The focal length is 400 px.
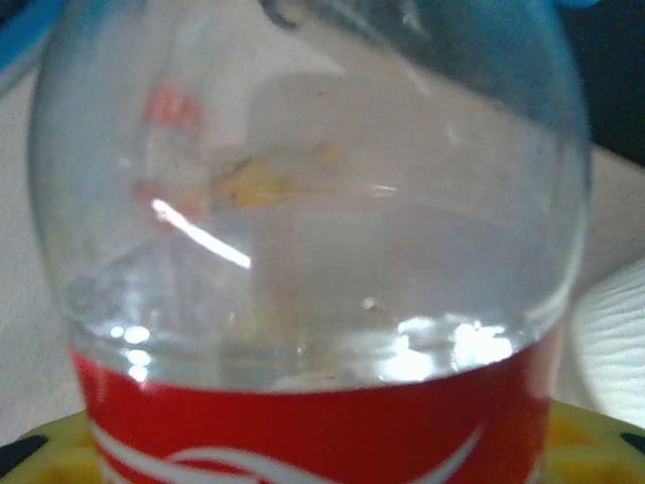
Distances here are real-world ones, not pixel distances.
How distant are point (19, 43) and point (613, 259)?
0.846 metres

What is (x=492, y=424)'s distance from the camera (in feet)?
0.226

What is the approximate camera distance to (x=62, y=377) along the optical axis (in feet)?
1.292

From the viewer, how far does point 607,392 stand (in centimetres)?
31.9

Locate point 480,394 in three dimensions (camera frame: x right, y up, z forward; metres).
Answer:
(0.033, -0.031, 0.082)

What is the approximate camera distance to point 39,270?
0.431 m

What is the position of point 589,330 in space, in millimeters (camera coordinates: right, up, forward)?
(238, -76, 351)

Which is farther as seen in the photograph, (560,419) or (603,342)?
(603,342)

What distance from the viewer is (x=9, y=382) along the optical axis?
392 mm

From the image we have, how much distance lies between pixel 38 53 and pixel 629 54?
0.737 metres

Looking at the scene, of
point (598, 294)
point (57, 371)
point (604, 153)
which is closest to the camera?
point (598, 294)

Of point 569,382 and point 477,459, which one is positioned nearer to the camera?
point 477,459

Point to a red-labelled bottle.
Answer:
[307,303]

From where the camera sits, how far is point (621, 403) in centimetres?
30.5

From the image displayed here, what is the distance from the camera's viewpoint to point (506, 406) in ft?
0.234

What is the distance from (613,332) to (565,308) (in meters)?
0.097

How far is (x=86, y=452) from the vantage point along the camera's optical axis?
0.060 m

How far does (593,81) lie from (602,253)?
18.6cm
